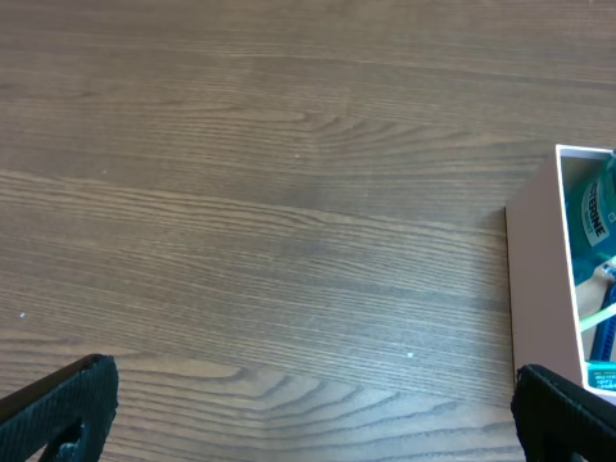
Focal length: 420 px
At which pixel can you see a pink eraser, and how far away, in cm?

I don't see a pink eraser.

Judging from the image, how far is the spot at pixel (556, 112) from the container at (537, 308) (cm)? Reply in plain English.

About 26.5 centimeters, straight-line.

